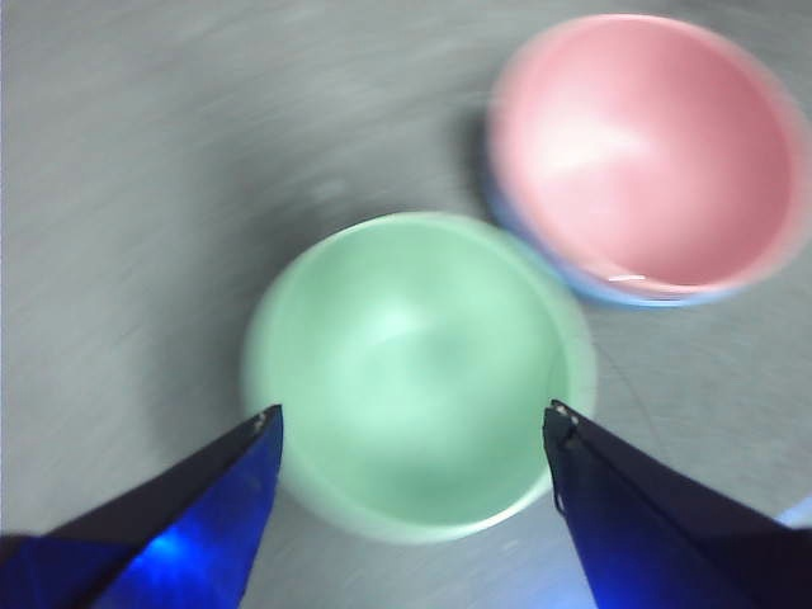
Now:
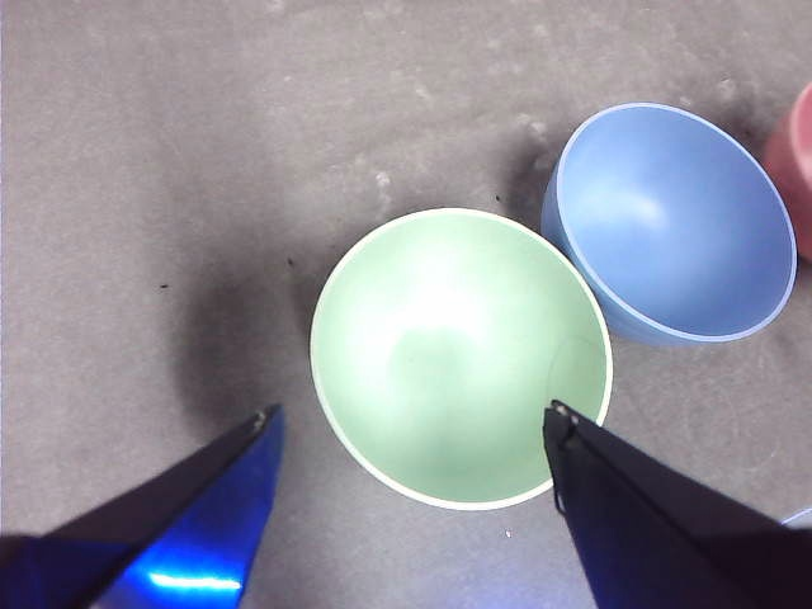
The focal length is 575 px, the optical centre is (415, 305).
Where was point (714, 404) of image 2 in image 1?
[722, 374]
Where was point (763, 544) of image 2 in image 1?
on the gripper
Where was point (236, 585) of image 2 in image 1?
on the gripper
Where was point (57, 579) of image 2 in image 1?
on the gripper
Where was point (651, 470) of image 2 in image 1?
on the gripper
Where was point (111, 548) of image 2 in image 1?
on the gripper
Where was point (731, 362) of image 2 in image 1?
[737, 325]
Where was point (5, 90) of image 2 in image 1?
out of view
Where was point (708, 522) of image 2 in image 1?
on the gripper
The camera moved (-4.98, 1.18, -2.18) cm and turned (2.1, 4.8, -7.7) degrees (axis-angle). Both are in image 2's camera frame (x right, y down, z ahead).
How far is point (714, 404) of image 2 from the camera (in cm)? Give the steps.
Same point in image 1: (722, 374)
Lens distortion: small
Corrected for the turn = (722, 374) rotated by (-2.1, -4.8, 7.7) degrees = (652, 428)
Shift in x = 652 - 714 = -62 px
Pixels from centre = 652 - 415 = 237 px
Depth = (focal length * move right - pixels from centre * move ahead) / shift = (575 * (-4.98) - 237 * (-2.18)) / (-62) = (-2863.5 - (-516.66)) / (-62) = -2346.84 / (-62) = 37.9 cm
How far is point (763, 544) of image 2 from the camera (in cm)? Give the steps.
Same point in image 1: it moves with the camera, so can't triangulate
Depth ≈ 5.6 cm
